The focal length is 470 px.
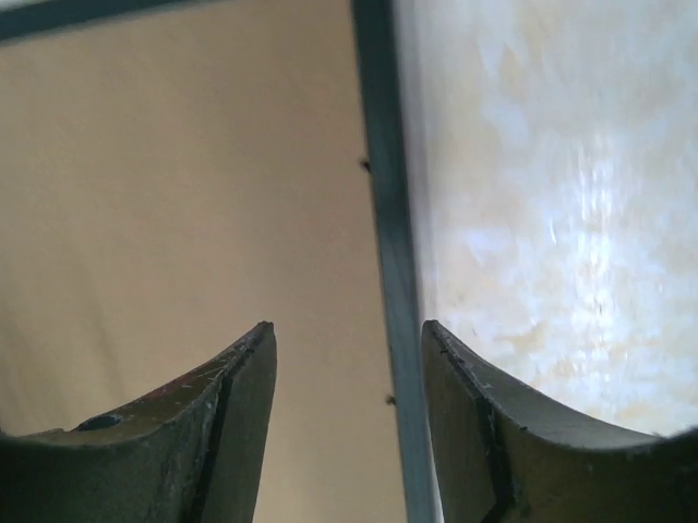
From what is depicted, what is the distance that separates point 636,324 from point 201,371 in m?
0.209

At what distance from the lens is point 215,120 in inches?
9.69

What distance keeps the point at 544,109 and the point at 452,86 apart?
0.042 m

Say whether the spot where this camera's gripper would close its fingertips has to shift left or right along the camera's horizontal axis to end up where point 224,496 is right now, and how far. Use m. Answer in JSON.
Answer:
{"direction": "left", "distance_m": 0.023}

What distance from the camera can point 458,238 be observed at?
233 millimetres

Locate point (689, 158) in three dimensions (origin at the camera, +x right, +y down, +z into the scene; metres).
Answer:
(0.146, -0.044, 0.196)

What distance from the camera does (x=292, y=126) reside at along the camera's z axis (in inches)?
9.32

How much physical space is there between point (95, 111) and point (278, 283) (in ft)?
0.456

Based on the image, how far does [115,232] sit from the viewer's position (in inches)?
11.21

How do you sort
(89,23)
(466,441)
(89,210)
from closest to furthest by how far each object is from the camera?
(466,441) < (89,23) < (89,210)

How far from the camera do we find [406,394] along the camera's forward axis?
268mm

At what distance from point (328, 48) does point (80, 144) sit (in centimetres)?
15.7

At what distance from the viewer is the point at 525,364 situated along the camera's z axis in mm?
244

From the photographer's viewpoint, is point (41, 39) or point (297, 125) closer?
point (297, 125)

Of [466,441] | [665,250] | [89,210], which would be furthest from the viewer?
[89,210]

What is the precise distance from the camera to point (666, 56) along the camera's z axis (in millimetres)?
187

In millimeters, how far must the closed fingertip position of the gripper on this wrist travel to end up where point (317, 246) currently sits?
110

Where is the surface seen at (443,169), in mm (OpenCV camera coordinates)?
(45, -44, 224)

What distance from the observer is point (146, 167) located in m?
0.265

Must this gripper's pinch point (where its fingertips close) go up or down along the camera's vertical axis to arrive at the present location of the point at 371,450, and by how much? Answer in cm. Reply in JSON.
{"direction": "down", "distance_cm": 9.5}

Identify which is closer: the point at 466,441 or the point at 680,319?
the point at 466,441

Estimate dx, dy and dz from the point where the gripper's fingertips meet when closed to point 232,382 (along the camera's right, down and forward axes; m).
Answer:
(-0.023, 0.003, -0.055)

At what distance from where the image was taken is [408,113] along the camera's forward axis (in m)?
0.220

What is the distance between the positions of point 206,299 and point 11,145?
0.489ft

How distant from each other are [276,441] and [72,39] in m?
0.261

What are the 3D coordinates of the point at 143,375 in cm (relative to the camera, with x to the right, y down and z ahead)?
(-13.7, 7.6, 31.6)
